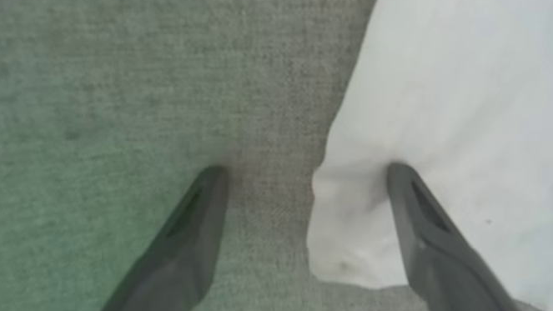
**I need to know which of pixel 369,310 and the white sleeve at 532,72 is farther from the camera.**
Pixel 369,310.

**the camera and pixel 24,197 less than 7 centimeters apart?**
No.

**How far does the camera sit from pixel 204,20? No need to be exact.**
8 centimeters.

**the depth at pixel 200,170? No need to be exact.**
9 centimeters.

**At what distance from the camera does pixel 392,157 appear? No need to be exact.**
9 centimeters.

